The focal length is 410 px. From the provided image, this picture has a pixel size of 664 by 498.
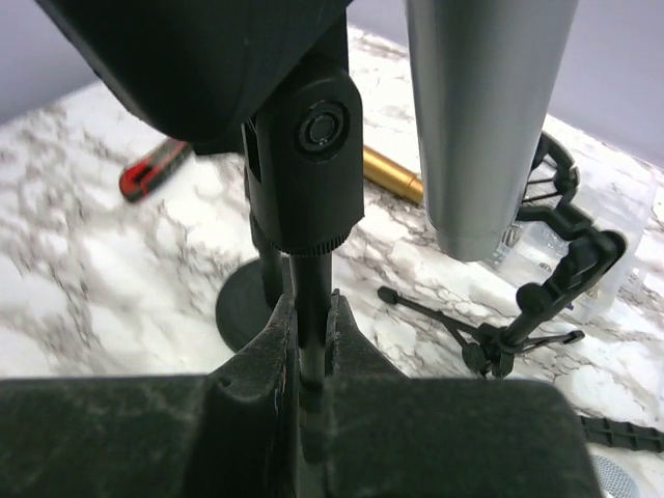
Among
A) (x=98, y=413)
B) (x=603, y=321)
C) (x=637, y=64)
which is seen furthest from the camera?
(x=637, y=64)

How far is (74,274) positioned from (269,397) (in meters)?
0.412

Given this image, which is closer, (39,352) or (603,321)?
(39,352)

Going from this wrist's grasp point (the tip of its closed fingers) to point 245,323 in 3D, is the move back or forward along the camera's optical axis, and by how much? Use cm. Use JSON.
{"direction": "forward", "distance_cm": 21.4}

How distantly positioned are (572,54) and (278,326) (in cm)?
62.7

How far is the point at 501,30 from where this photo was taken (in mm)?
70

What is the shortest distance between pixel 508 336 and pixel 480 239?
0.201 metres

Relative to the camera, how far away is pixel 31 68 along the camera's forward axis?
53.3cm

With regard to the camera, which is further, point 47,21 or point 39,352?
point 47,21

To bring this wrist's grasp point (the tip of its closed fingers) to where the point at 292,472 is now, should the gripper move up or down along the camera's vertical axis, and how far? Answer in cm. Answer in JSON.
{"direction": "down", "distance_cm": 2.0}

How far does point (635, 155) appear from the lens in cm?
57.4

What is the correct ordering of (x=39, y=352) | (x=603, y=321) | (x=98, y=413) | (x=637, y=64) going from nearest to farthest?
(x=98, y=413), (x=39, y=352), (x=603, y=321), (x=637, y=64)

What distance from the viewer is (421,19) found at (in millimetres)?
75

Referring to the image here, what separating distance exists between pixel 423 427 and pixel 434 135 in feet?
0.266

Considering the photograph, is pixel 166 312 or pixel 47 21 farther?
pixel 47 21

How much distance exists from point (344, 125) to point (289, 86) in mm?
13

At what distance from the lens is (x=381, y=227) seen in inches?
17.93

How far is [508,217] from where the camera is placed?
4.93 inches

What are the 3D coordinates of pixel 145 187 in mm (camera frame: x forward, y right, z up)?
(446, -208, 70)

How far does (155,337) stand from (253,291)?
0.314ft

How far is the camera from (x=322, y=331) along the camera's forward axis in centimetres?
11.1

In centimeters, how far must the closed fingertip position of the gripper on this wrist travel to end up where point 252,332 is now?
22.6

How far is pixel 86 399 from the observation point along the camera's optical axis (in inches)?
1.29

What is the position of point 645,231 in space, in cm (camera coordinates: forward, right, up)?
(48.4, 37.4, 2.3)

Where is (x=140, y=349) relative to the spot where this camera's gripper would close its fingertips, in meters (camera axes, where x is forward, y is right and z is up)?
(0.206, -0.164, -0.066)

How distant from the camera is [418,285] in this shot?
1.362ft

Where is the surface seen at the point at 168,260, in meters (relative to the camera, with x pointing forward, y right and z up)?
(0.409, -0.167, -0.010)
